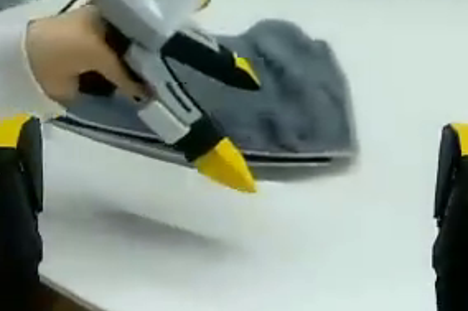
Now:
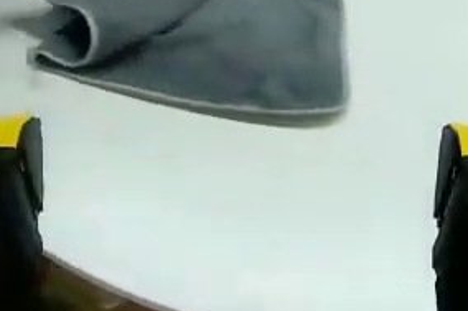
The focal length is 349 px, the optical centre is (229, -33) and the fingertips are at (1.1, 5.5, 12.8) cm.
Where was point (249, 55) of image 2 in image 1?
[256, 103]
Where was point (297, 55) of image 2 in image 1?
[303, 103]
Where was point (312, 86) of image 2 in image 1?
[319, 132]
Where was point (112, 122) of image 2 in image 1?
[123, 171]
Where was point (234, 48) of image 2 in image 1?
[241, 96]
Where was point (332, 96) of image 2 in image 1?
[340, 142]
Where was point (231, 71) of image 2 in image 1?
[239, 118]
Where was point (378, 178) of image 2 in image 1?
[382, 217]
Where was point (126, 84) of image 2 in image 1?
[136, 137]
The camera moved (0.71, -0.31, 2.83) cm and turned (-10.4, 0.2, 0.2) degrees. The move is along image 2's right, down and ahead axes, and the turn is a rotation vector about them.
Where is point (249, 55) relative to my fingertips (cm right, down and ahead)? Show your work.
Same point in image 1: (256, 103)
Lens distortion: too large to triangulate
Depth ≈ 38.1 cm
Right of the camera ≈ 2.2 cm
Down from the camera ≈ 9.8 cm
From the fingertips = (right, down, depth) - fingertips = (2.2, 9.8, 38.1) - (1.1, 5.5, 12.8) = (1.1, 4.3, 25.3) cm
Between the fingers? no
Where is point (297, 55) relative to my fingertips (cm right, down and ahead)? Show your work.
Same point in image 1: (303, 103)
Lens distortion: too large to triangulate
Depth ≈ 37.8 cm
Right of the camera ≈ 7.6 cm
Down from the camera ≈ 9.9 cm
From the fingertips = (right, down, depth) - fingertips = (7.6, 9.9, 37.8) - (1.1, 5.5, 12.8) = (6.5, 4.4, 25.0) cm
Between the fingers? no
